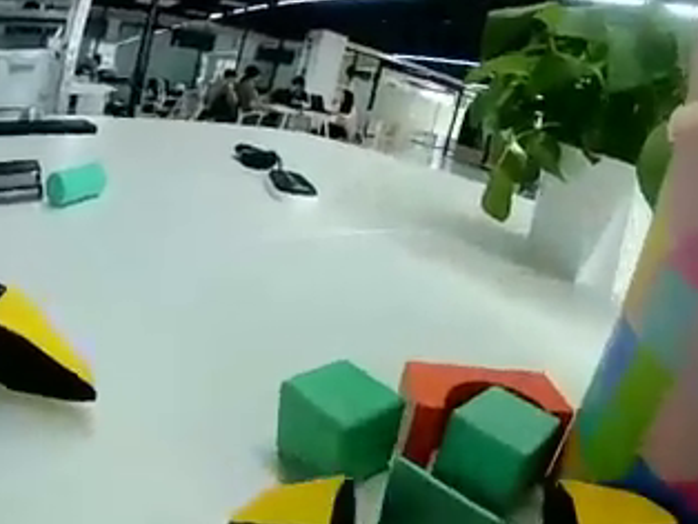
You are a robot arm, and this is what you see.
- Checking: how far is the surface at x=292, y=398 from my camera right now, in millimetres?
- approx. 138 mm
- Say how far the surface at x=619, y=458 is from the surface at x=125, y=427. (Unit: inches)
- approx. 6.0 in
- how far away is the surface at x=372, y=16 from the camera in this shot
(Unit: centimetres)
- approx. 505.1 cm
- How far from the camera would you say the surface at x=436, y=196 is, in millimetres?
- approx. 732 mm
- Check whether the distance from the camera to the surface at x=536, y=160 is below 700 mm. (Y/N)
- Y
